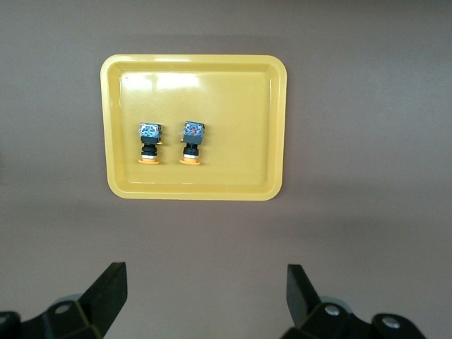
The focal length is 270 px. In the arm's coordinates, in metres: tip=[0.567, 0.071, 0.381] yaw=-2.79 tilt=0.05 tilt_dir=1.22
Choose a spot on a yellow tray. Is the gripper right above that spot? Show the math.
Yellow tray: pixel (231, 93)
Spot straight below the gripper: (226, 171)
Error right in the picture ≈ 0.011 m
Error up in the picture ≈ 0.148 m
Picture right, in the arm's axes = (cos(yaw), sin(yaw)) = (cos(-2.79), sin(-2.79)) = (-0.939, -0.344)
Picture up, in the arm's axes = (-sin(yaw), cos(yaw)) = (0.344, -0.939)
Move = error right · picture right + error up · picture up = 0.011 · (-0.939, -0.344) + 0.148 · (0.344, -0.939) = (0.041, -0.143) m
Goal = tip + move = (0.567, 0.071) + (0.041, -0.143) = (0.608, -0.072) m
Length of the move = √(0.041² + (-0.143)²) = 0.149 m
Lined up (within 0.02 m)? 0.149 ≥ 0.02, so no
